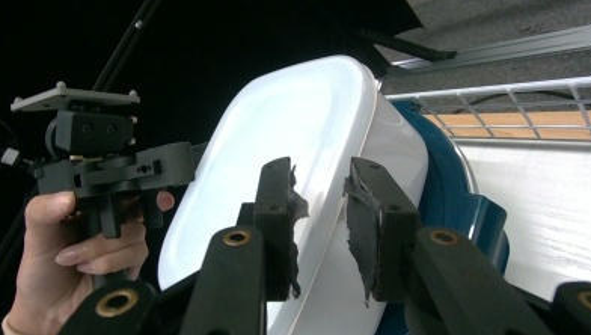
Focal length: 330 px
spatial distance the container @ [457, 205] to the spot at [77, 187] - 21 cm
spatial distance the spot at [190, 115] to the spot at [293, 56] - 47 cm
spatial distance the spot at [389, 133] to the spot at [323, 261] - 6 cm
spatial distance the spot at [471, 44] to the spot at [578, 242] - 142 cm
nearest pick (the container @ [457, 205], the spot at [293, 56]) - the container @ [457, 205]
